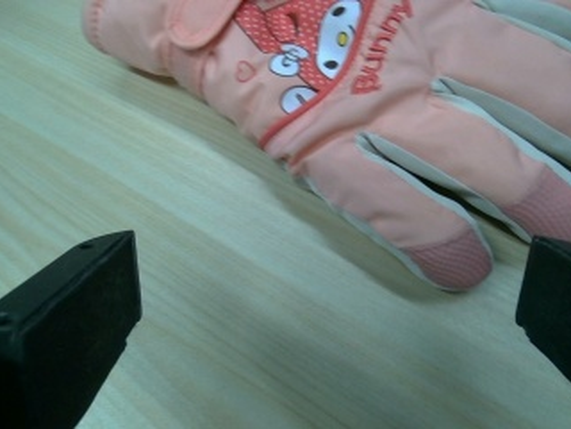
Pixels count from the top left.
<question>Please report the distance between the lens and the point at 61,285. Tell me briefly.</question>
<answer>Estimated at 6.4 cm.</answer>
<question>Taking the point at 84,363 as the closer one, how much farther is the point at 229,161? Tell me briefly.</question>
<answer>by 8.9 cm</answer>
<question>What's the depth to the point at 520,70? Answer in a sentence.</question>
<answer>The depth is 11.4 cm.</answer>
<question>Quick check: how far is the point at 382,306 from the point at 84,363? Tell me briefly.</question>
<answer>Around 8.8 cm, point to point.</answer>
